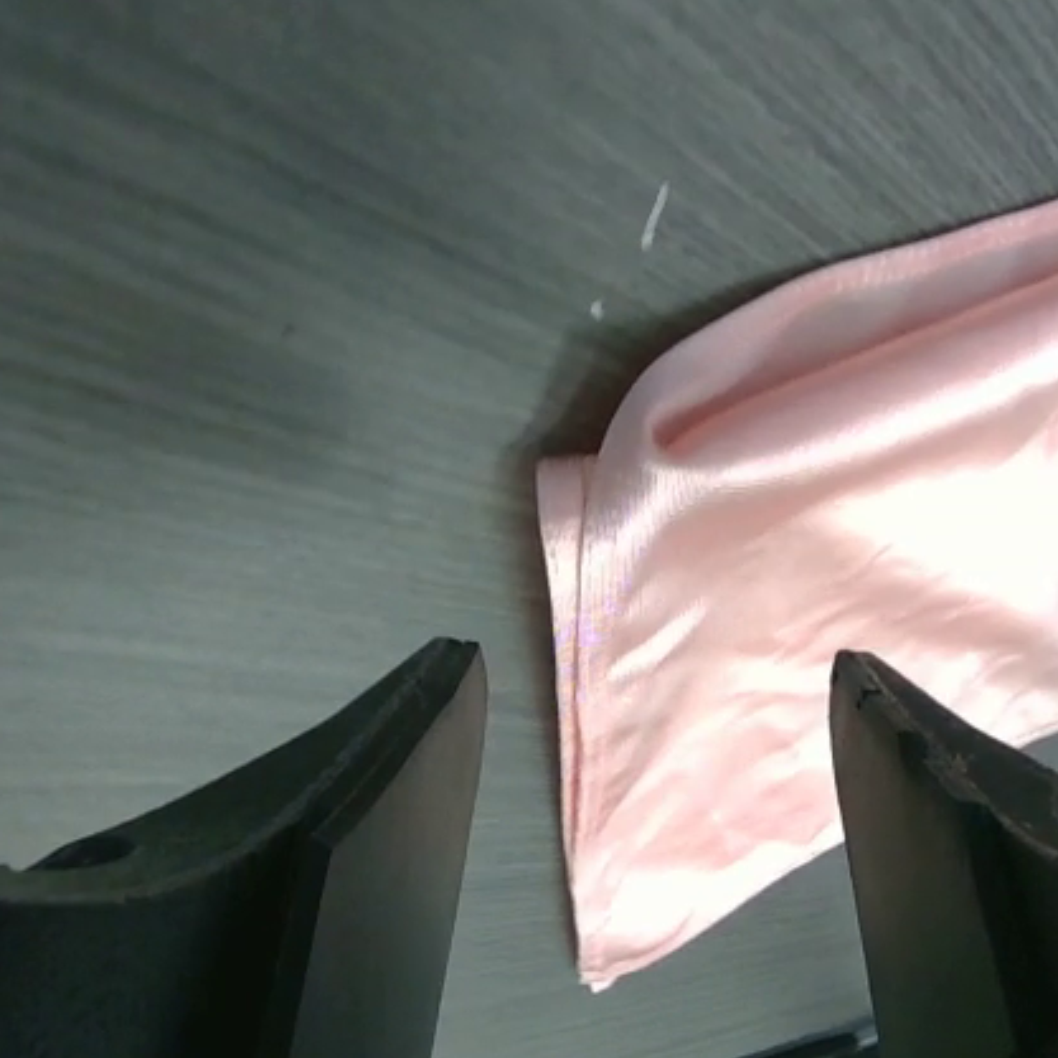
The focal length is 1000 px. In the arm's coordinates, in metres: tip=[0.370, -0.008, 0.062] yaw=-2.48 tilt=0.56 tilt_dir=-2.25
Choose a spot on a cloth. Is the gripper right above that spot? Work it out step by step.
Cloth: at (945, 455)
Where the gripper would land: (510, 472)
Gap right in the image ≈ 0.109 m
Gap up in the image ≈ -0.036 m
Image right, in the arm's axes = (cos(yaw), sin(yaw)) = (cos(-2.48), sin(-2.48)) = (-0.789, -0.614)
Image up, in the arm's axes = (-sin(yaw), cos(yaw)) = (0.614, -0.789)
Move = gap right * image right + gap up * image up = 0.109 * (-0.789, -0.614) + (-0.036) * (0.614, -0.789) = (-0.108, -0.039) m
New position = tip + move = (0.370, -0.008) + (-0.108, -0.039) = (0.262, -0.047) m
Distance to move = sqrt((-0.108)^2 + (-0.039)^2) = 0.115 m
Lined up (within 0.02 m)? 0.115 >= 0.02, so no
